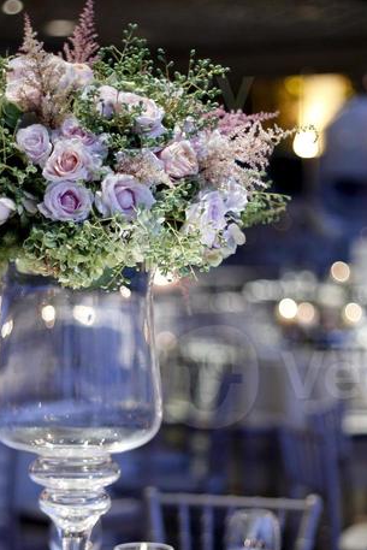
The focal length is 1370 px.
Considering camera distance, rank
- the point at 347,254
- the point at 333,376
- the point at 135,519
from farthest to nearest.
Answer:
the point at 347,254
the point at 333,376
the point at 135,519

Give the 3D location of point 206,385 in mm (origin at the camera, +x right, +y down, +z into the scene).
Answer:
(146, 703, 8684)

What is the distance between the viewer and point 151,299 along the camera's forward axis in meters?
2.09

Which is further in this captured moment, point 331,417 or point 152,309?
point 331,417

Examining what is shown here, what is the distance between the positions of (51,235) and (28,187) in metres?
0.09

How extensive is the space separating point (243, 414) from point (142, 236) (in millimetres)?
6274

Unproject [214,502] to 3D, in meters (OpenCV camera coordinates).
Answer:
(0.08, 0.56, 3.36)

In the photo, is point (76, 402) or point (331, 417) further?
point (331, 417)

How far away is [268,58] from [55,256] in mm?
11596

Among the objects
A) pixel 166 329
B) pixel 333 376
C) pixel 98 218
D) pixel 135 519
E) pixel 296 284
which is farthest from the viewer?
pixel 296 284

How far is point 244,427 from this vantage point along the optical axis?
7.53 m

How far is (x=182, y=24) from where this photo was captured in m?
12.6

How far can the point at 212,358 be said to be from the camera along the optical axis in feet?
29.0

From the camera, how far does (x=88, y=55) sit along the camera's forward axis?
200 cm

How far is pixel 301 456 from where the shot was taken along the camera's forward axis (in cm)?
565

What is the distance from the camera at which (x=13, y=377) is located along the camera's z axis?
2.03 metres

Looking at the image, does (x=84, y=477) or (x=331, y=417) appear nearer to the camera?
(x=84, y=477)

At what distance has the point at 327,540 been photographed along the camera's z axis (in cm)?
578

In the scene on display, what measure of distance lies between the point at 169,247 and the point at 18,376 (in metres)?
0.30

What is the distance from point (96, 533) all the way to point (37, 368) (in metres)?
0.73

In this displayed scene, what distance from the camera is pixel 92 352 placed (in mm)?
2001

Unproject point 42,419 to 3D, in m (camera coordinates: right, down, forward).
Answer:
(-0.21, 0.21, 2.02)

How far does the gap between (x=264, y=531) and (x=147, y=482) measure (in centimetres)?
319
